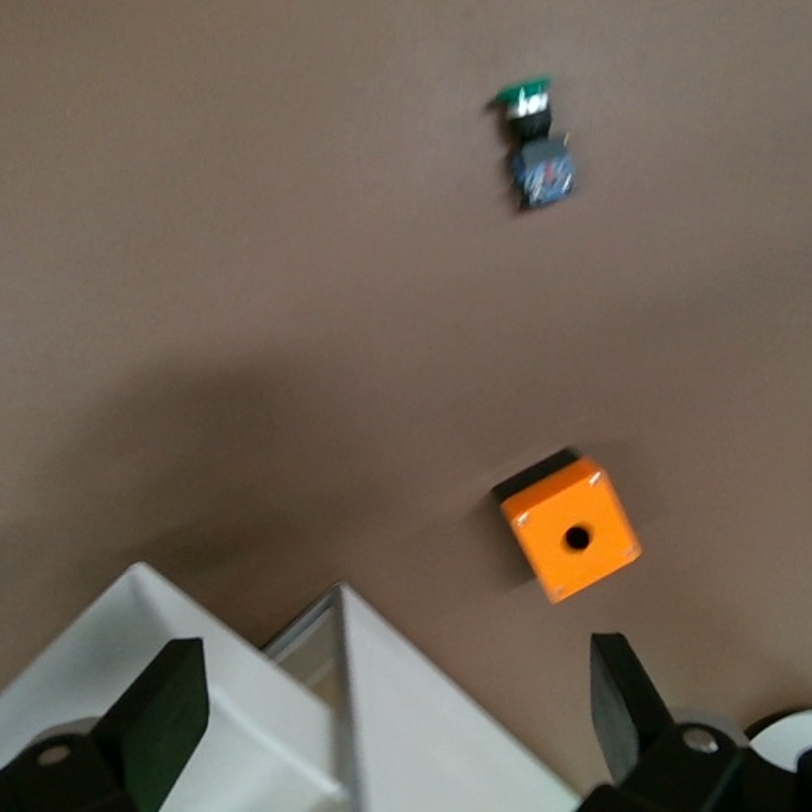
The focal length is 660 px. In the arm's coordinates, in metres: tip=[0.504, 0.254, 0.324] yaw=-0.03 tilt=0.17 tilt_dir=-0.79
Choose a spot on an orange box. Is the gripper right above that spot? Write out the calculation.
Orange box: at (564, 511)
Where the gripper would land: (367, 388)
Offset right in the picture ≈ 0.134 m
Offset up in the picture ≈ -0.083 m
Picture right, in the arm's axes = (cos(yaw), sin(yaw)) = (cos(-0.03), sin(-0.03)) = (1.000, -0.030)
Picture up, in the arm's axes = (-sin(yaw), cos(yaw)) = (0.030, 1.000)
Move = offset right · picture right + offset up · picture up = 0.134 · (1.000, -0.030) + (-0.083) · (0.030, 1.000) = (0.132, -0.087) m
New position = tip + move = (0.504, 0.254) + (0.132, -0.087) = (0.636, 0.167) m
Length of the move = √(0.132² + (-0.087)²) = 0.158 m
Lined up (within 0.02 m)? 0.158 ≥ 0.02, so no
